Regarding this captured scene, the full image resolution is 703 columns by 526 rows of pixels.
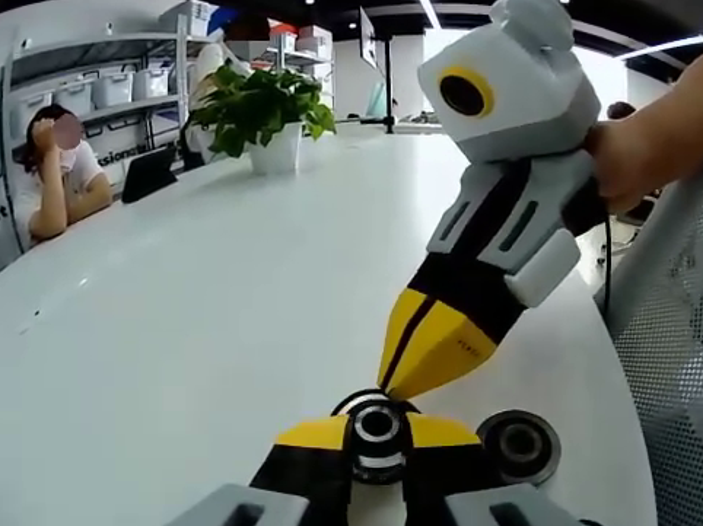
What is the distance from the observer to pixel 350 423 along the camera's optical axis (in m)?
0.110

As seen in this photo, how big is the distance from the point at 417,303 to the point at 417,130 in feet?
10.414

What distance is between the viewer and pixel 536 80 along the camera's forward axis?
0.089 m

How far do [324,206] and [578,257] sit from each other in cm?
40.4

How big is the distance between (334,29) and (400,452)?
249.89 inches

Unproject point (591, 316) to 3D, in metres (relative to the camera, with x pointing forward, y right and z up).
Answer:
(0.189, 0.191, -0.042)

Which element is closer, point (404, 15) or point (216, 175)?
point (216, 175)

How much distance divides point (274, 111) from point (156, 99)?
73.36 inches

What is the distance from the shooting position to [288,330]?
21.2cm

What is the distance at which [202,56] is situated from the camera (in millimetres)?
1081

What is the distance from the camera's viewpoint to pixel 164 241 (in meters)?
0.398

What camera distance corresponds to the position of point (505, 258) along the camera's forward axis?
4.10 inches

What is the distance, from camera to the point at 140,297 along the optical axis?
262 mm

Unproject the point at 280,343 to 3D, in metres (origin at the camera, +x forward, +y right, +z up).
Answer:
(0.199, -0.049, -0.053)

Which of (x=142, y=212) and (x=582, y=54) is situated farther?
(x=582, y=54)

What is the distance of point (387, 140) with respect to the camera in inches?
54.58

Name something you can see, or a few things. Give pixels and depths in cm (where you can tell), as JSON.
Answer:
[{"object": "rubber ring", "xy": [379, 399]}, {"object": "small metal wheel", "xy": [377, 436], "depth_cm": 11.4}]

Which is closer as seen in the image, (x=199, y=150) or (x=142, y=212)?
(x=142, y=212)
